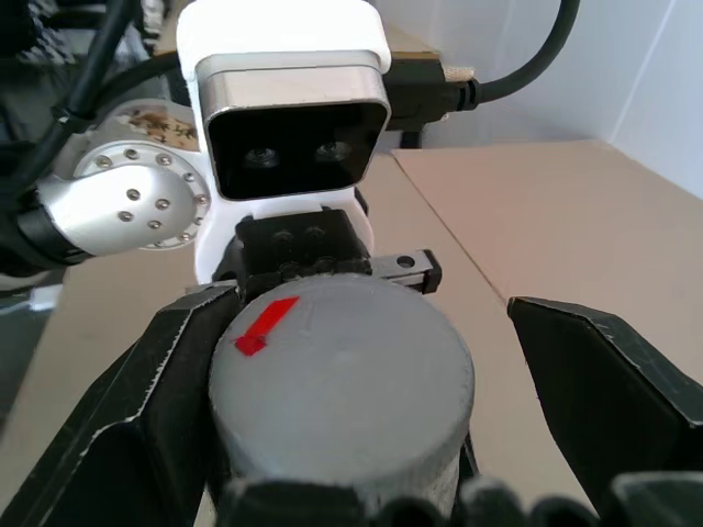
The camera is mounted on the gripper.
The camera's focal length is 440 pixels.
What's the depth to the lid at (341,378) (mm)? 76 mm, roughly.
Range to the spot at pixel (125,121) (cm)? It's roughly 17.6 cm from the lens.
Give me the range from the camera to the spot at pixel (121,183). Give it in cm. It's roughly 17.6 cm from the lens.
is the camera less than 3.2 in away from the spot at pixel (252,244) no
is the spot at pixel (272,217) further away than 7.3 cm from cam yes
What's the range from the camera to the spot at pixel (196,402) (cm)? Around 6.9 cm.
